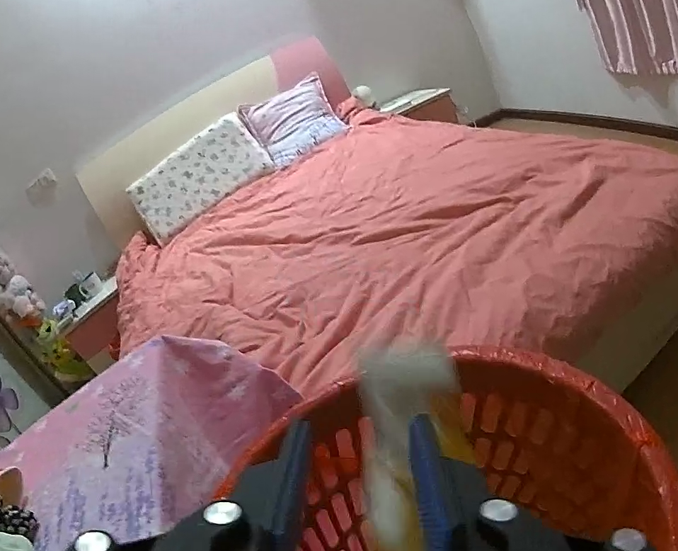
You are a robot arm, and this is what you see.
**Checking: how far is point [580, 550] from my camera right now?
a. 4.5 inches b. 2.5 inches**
b.

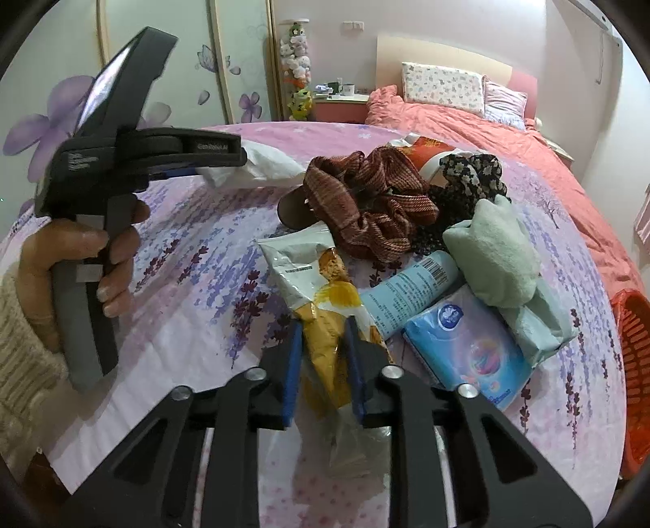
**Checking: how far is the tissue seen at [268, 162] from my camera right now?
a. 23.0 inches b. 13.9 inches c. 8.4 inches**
c.

